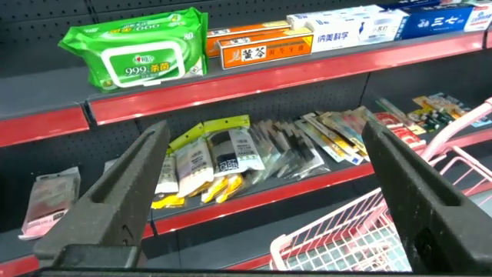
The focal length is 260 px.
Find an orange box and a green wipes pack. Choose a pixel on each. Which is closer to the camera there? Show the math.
Orange box: pixel (267, 47), depth ≈ 47.0 cm
Green wipes pack: pixel (141, 51), depth ≈ 37.6 cm
Comparison: 37.6 < 47.0
Closer to the camera: green wipes pack
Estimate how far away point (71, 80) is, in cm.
47.5
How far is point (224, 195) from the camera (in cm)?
71.6
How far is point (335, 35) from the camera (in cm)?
50.2
